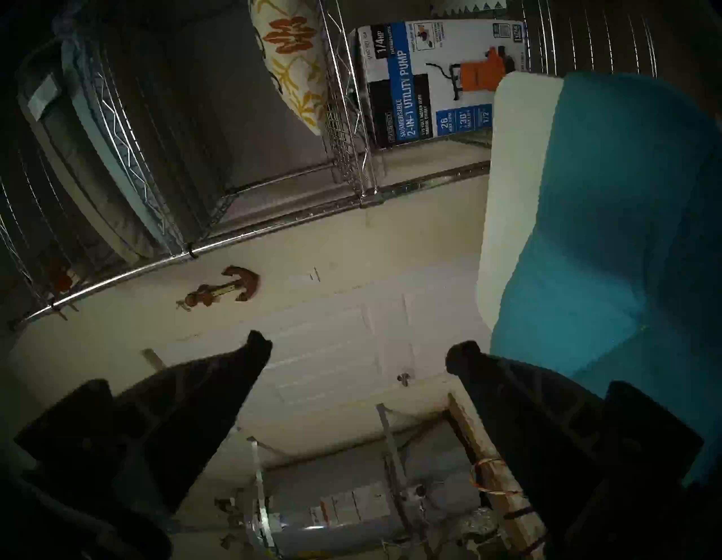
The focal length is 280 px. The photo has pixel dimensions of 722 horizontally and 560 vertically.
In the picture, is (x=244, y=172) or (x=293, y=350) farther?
(x=293, y=350)

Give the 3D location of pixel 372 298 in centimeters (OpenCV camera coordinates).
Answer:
(6.5, 9.4, 127.7)

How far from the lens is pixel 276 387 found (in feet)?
4.85

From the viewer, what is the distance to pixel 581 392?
65 mm

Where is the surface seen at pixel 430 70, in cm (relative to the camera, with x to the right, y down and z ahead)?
(12.2, -35.4, 42.5)

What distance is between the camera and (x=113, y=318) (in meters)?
1.03

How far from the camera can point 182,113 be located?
605 millimetres

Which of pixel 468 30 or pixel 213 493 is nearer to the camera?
pixel 468 30

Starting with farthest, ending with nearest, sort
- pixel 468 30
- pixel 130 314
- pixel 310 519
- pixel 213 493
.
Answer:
pixel 213 493 → pixel 310 519 → pixel 130 314 → pixel 468 30

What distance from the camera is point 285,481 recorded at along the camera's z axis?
162.3 centimetres

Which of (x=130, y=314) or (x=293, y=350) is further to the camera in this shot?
(x=293, y=350)

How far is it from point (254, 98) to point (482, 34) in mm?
702

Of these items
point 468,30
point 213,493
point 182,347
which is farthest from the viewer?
point 213,493

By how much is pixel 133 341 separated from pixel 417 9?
1.69 metres

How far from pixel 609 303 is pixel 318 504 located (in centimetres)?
184.6

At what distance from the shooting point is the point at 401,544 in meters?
1.36

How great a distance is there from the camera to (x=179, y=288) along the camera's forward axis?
1026 millimetres

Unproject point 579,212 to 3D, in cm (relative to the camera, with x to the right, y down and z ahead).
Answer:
(16.1, -4.8, 17.9)

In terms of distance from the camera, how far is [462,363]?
0.10 meters

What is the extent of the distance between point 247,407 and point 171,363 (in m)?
0.51

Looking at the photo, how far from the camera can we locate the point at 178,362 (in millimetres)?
1248

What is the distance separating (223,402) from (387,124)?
1.638 feet

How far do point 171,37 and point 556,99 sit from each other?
927 mm
